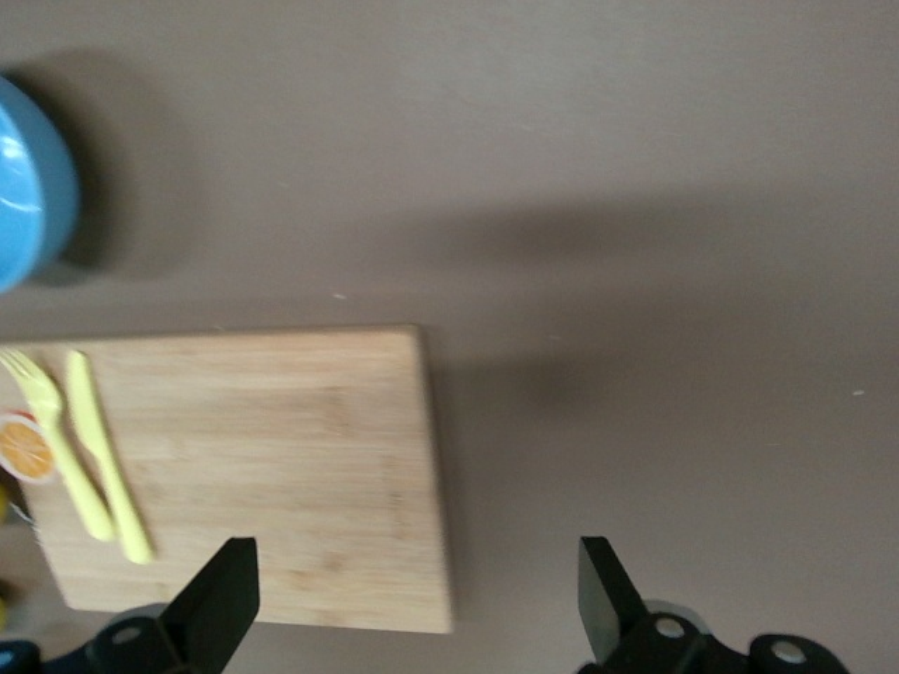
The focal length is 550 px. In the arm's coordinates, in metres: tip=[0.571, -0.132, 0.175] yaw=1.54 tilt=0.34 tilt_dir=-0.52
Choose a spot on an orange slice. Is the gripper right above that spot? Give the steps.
Orange slice: pixel (25, 457)
Where the gripper would land: (484, 333)
Error right in the picture: about -0.336 m
Error up in the picture: about -0.102 m
Picture right, in the arm's axes = (cos(yaw), sin(yaw)) = (cos(1.54), sin(1.54)) = (0.031, 1.000)
Picture up, in the arm's axes = (-sin(yaw), cos(yaw)) = (-1.000, 0.031)
Move = error right * picture right + error up * picture up = -0.336 * (0.031, 1.000) + (-0.102) * (-1.000, 0.031) = (0.092, -0.339) m
New position = tip + move = (0.571, -0.132) + (0.092, -0.339) = (0.663, -0.471) m
Length of the move = sqrt(0.092^2 + (-0.339)^2) = 0.351 m
Lined up (within 0.02 m)? 0.351 >= 0.02, so no
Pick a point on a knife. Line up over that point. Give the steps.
Knife: pixel (82, 396)
Where the gripper would land: (484, 333)
Error right in the picture: about -0.276 m
Error up in the picture: about -0.051 m
Picture right, in the arm's axes = (cos(yaw), sin(yaw)) = (cos(1.54), sin(1.54)) = (0.031, 1.000)
Picture up, in the arm's axes = (-sin(yaw), cos(yaw)) = (-1.000, 0.031)
Move = error right * picture right + error up * picture up = -0.276 * (0.031, 1.000) + (-0.051) * (-1.000, 0.031) = (0.042, -0.278) m
New position = tip + move = (0.571, -0.132) + (0.042, -0.278) = (0.613, -0.410) m
Length of the move = sqrt(0.042^2 + (-0.278)^2) = 0.281 m
Lined up before the move (within 0.02 m)? 0.281 >= 0.02, so no
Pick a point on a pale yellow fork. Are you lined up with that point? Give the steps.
Pale yellow fork: pixel (38, 389)
Where the gripper would land: (484, 333)
Error right in the picture: about -0.306 m
Error up in the picture: about -0.045 m
Picture right, in the arm's axes = (cos(yaw), sin(yaw)) = (cos(1.54), sin(1.54)) = (0.031, 1.000)
Picture up, in the arm's axes = (-sin(yaw), cos(yaw)) = (-1.000, 0.031)
Move = error right * picture right + error up * picture up = -0.306 * (0.031, 1.000) + (-0.045) * (-1.000, 0.031) = (0.036, -0.307) m
New position = tip + move = (0.571, -0.132) + (0.036, -0.307) = (0.607, -0.439) m
Length of the move = sqrt(0.036^2 + (-0.307)^2) = 0.309 m
Lined up (within 0.02 m)? 0.309 >= 0.02, so no
